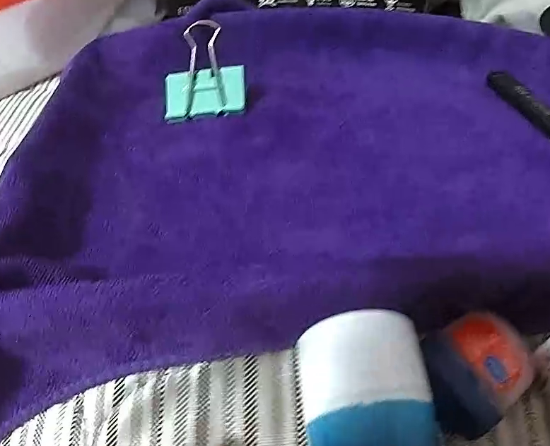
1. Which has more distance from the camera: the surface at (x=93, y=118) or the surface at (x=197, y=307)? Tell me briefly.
Probably the surface at (x=93, y=118).
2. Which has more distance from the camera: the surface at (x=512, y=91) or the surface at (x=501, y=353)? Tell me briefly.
Probably the surface at (x=512, y=91).
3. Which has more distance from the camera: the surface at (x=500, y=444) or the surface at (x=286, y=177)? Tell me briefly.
Probably the surface at (x=286, y=177).
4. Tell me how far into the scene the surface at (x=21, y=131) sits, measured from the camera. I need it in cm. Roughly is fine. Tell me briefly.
Roughly 26 centimetres.
